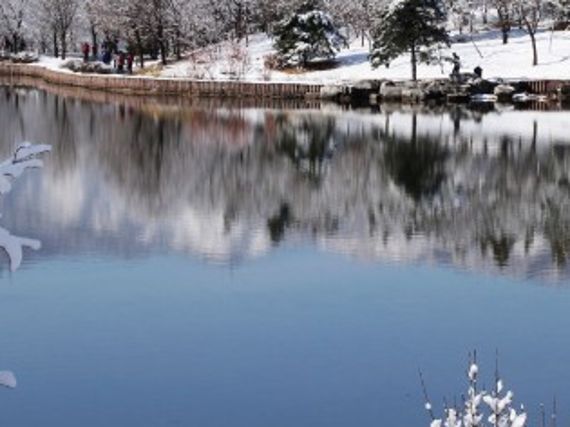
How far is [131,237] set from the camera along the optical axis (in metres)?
26.1

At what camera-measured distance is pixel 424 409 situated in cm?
1469

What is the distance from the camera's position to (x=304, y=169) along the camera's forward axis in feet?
111

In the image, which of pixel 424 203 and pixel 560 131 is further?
pixel 560 131

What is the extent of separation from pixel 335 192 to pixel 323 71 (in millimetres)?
33996

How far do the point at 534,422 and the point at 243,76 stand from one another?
51.1 meters

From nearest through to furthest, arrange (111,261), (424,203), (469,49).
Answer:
(111,261)
(424,203)
(469,49)

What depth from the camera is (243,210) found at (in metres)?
28.6

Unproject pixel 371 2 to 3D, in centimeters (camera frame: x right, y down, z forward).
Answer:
(493, -1203, 7003)

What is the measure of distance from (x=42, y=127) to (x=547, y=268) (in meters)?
28.1

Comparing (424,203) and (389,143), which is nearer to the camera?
(424,203)

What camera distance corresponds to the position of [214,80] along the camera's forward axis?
61.0m

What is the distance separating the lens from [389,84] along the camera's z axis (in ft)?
180

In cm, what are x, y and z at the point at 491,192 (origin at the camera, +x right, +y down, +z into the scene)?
(485, -48, 2887)

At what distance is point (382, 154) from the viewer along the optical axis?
35.9 m

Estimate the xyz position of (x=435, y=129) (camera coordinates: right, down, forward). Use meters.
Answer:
(5.13, -2.87, 42.09)

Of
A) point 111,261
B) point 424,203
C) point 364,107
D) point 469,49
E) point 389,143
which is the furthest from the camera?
point 469,49

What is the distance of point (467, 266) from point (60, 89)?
4818 cm

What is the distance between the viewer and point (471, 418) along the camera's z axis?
856 centimetres

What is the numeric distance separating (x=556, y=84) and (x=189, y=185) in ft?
84.6

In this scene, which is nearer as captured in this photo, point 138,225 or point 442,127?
point 138,225

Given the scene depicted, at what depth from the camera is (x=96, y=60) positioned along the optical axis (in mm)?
79113

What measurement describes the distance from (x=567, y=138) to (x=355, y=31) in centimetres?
4053
